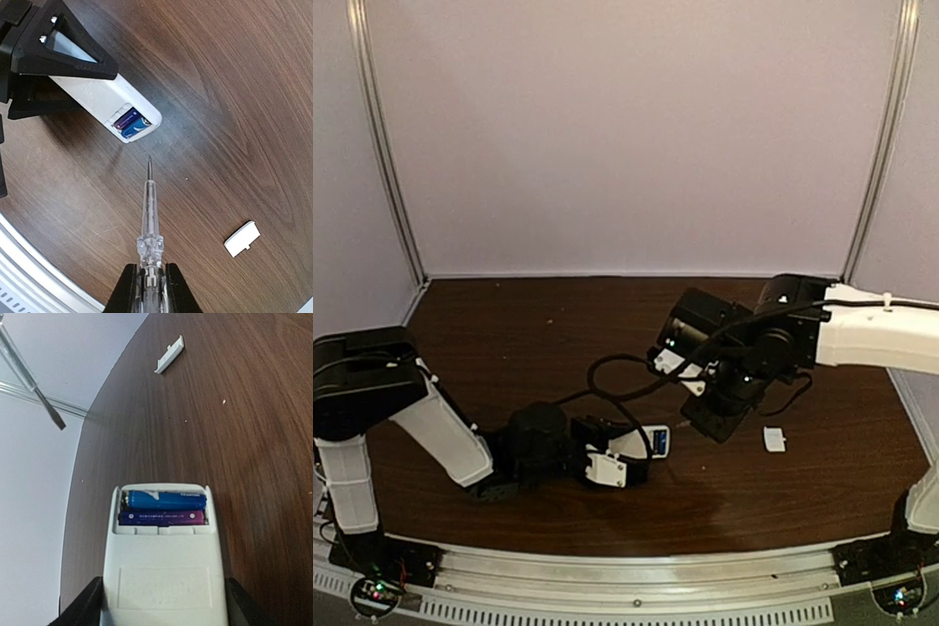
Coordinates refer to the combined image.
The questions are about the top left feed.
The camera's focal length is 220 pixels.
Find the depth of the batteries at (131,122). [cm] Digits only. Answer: 18.8
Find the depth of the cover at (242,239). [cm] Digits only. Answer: 26.3
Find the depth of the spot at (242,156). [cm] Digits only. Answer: 25.3
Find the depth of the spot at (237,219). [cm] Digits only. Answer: 26.4
